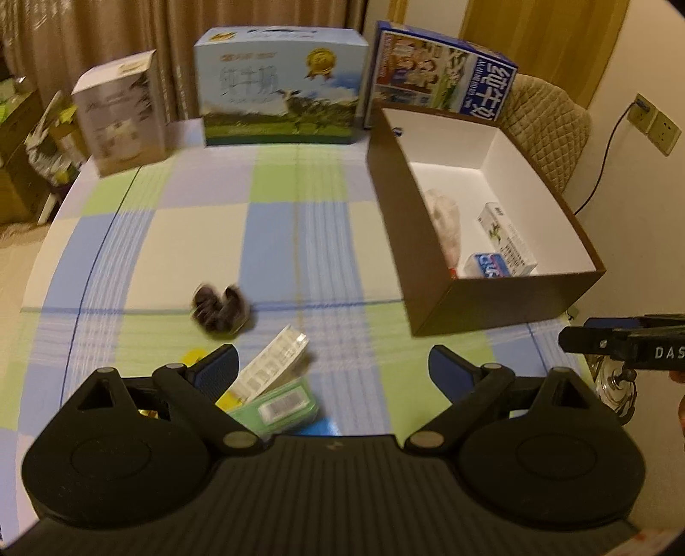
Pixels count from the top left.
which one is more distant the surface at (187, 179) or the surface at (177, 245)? surface at (187, 179)
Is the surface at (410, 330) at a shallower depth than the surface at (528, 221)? Yes
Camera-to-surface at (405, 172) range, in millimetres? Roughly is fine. 352
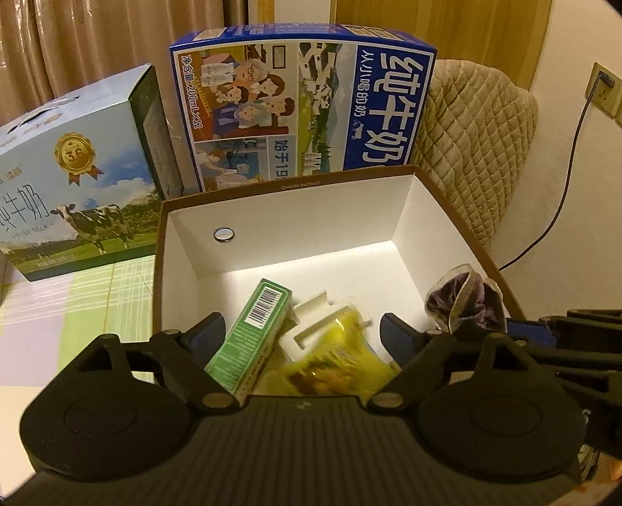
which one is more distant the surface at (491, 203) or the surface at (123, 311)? surface at (491, 203)
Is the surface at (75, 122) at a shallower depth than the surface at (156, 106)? Yes
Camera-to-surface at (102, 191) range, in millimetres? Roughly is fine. 241
